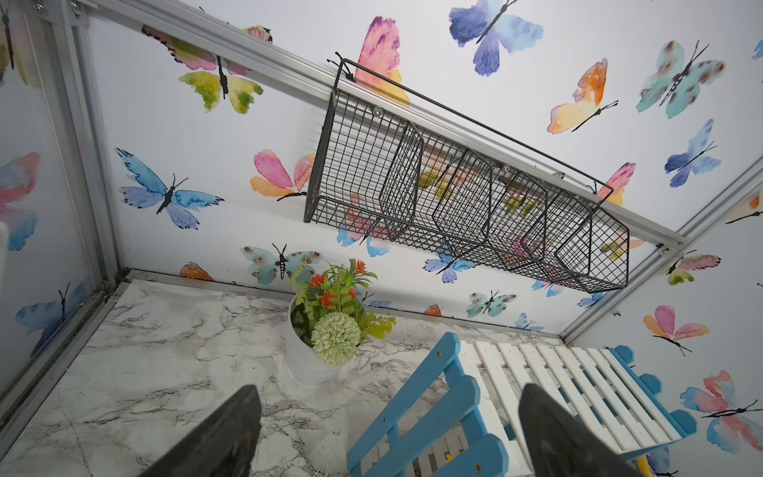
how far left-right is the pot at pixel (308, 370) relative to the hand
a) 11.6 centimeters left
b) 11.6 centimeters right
a
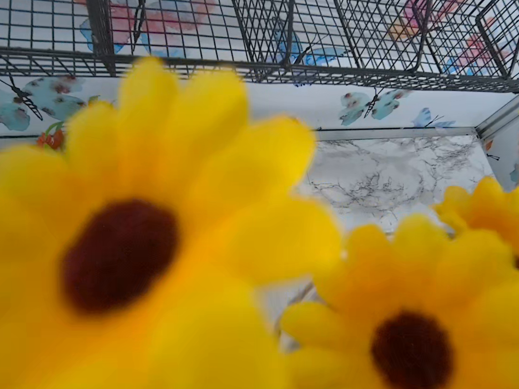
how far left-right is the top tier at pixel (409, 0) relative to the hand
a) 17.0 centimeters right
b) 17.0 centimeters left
a
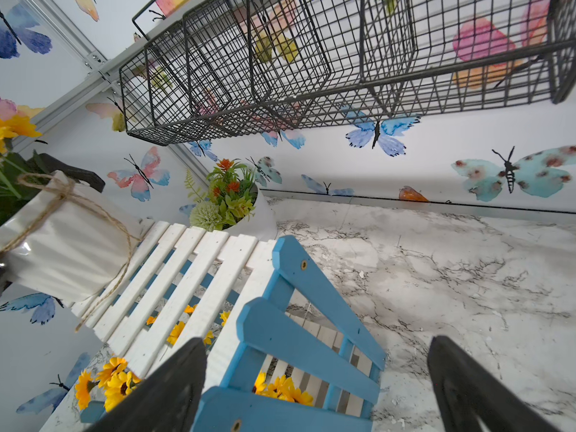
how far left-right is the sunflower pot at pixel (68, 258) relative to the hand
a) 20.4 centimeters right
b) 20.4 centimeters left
b
